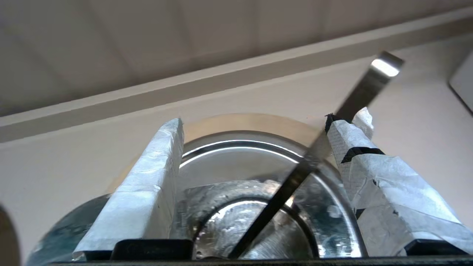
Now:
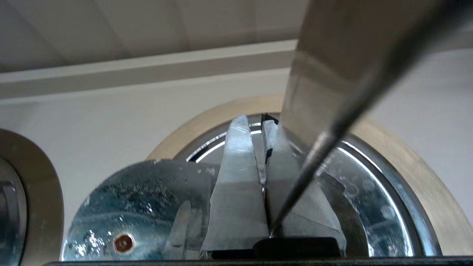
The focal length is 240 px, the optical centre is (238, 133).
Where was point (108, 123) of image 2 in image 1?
[80, 156]
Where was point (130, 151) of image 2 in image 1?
[103, 180]
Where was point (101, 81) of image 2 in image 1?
[70, 117]
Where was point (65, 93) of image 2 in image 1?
[36, 132]
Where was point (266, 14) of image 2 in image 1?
[215, 37]
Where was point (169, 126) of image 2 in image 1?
[139, 151]
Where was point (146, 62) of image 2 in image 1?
[110, 93]
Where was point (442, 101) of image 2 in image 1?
[385, 95]
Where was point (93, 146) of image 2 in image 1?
[67, 180]
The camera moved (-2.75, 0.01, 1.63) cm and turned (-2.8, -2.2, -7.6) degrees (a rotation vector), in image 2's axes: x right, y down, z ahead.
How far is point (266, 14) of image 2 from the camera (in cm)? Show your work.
Same point in image 1: (215, 37)
Lens distortion: small
Corrected for the turn = (215, 37) rotated by (2.8, 2.2, 7.6) degrees = (238, 22)
Parallax in x = 238 − 266 = -28 px
Pixels from centre = 238 − 238 = 0 px
Depth = (focal length × move right − pixels from centre × move ahead) ÷ parallax = (240 × (-2.75) − 0 × 1.63) ÷ (-28) = (-660 − 0) ÷ (-28) = -660 ÷ (-28) = 23.6 cm
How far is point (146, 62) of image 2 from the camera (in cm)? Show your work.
Same point in image 1: (110, 93)
Lens distortion: small
Corrected for the turn = (110, 93) rotated by (2.8, 2.2, 7.6) degrees = (127, 66)
Parallax in x = 127 − 146 = -19 px
Pixels from centre = 127 − 238 = -111 px
Depth = (focal length × move right − pixels from centre × move ahead) ÷ parallax = (240 × (-2.75) − (-111) × 1.63) ÷ (-19) = (-660 − (-180.93)) ÷ (-19) = -479.07 ÷ (-19) = 25.2 cm
